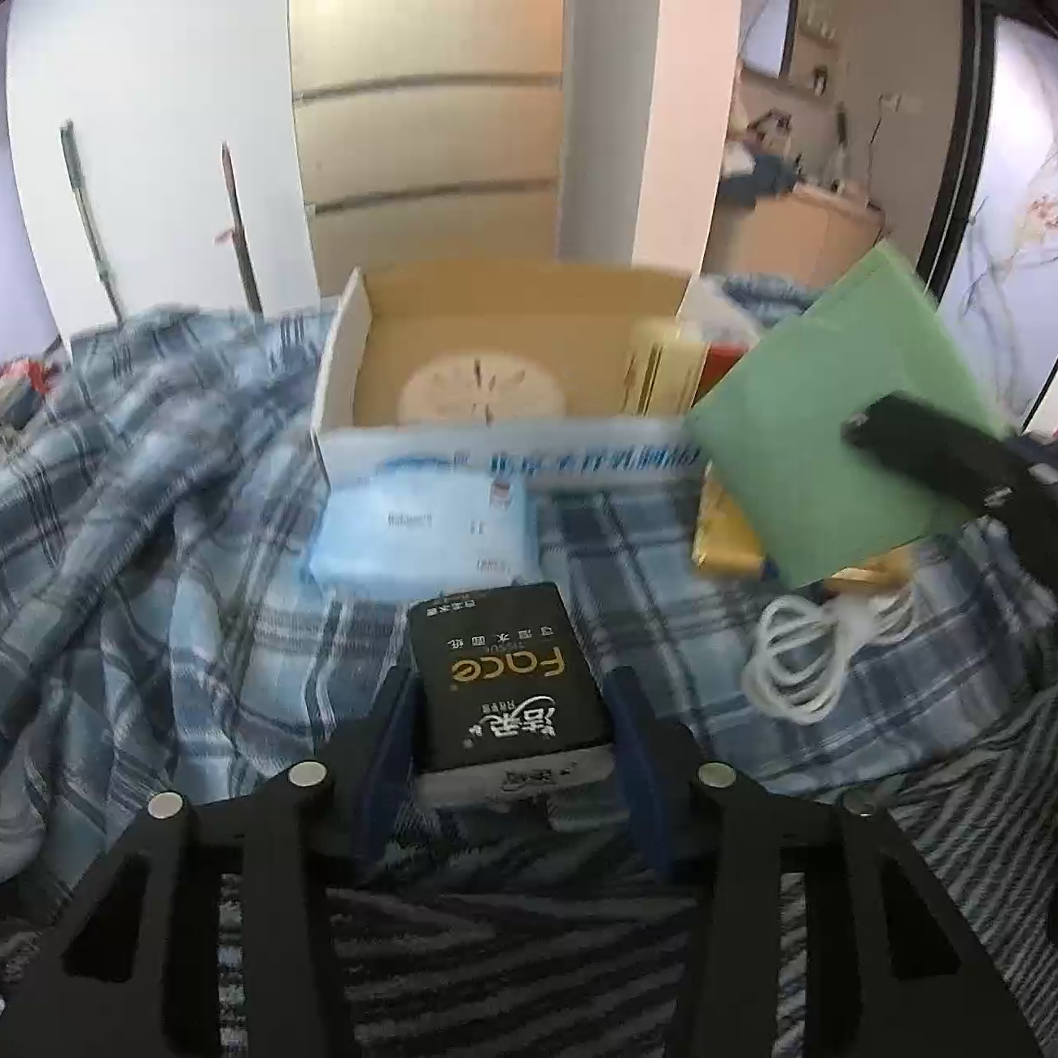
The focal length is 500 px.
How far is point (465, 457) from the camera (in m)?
0.188
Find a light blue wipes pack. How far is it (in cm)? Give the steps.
Position in the image: (414, 534)
Edges: (313, 544), (534, 523)
Size in pixels = √((534 − 313)² + (544 − 523)²) = 222 px
Actual size ≈ 7.7 cm
Distance from the camera = focal length × actual size / size in pixels = 500 × 7.7 / 222 = 17.3 cm
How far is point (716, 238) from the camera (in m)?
1.167
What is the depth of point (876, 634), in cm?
16.3
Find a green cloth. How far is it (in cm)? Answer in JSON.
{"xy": [821, 504], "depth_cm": 12.3}
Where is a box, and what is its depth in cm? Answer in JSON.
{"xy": [414, 332], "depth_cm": 30.1}
